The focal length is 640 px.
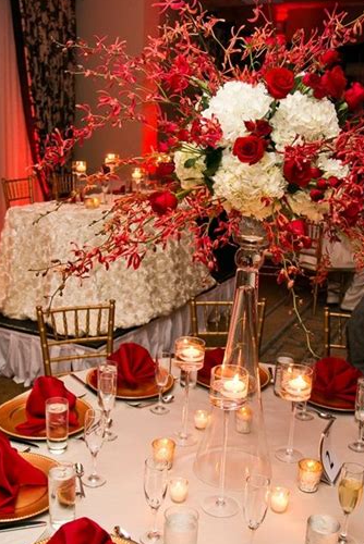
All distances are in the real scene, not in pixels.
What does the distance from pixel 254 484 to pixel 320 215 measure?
2.10ft

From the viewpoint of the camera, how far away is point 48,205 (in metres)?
4.54

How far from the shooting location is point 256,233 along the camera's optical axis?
1605 millimetres

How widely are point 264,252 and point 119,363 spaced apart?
0.81 meters

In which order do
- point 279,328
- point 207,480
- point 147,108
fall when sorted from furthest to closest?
1. point 147,108
2. point 279,328
3. point 207,480

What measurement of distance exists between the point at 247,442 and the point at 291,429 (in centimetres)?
19

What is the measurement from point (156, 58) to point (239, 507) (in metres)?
1.13

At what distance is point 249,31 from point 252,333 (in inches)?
369

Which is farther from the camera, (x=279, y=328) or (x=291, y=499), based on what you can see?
(x=279, y=328)

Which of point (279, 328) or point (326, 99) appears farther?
point (279, 328)

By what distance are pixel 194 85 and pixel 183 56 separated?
4.7 inches

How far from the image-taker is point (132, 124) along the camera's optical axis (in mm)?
6887

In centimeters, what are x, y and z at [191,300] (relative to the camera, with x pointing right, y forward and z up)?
(4, 289, -13)

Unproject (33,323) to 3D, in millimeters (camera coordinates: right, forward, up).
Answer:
(-993, 4255, -346)

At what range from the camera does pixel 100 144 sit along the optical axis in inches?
275

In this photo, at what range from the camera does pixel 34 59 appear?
6084 mm

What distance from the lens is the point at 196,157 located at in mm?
1513

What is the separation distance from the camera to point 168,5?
1.52 meters

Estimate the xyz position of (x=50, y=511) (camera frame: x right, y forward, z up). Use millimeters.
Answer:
(-292, 1405, -535)

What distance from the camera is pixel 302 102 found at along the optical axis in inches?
57.0

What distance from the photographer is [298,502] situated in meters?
1.60

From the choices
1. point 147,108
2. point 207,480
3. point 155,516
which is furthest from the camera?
point 147,108

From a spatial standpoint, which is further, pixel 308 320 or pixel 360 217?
pixel 308 320
